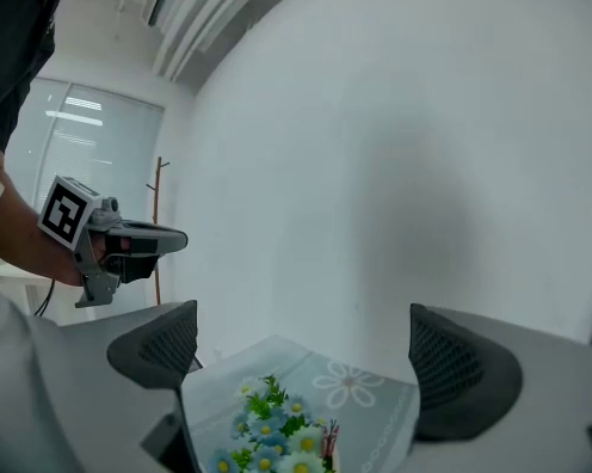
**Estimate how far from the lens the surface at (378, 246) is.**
13.8in

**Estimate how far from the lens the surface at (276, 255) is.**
21.7in

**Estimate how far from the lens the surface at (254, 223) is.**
24.7in

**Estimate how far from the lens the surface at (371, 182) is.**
14.0in

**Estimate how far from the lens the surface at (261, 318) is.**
23.5in

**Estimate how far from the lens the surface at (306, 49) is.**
18.8in

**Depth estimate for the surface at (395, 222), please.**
12.9in

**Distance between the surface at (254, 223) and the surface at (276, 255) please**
6.0in

